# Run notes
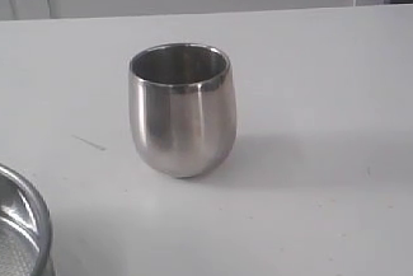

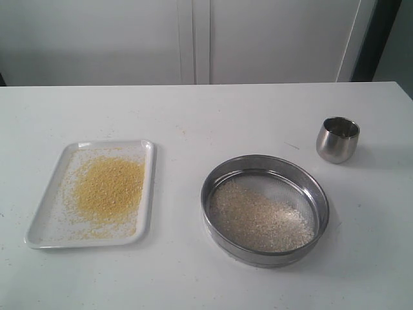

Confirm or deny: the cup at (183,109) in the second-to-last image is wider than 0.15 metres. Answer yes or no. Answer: no
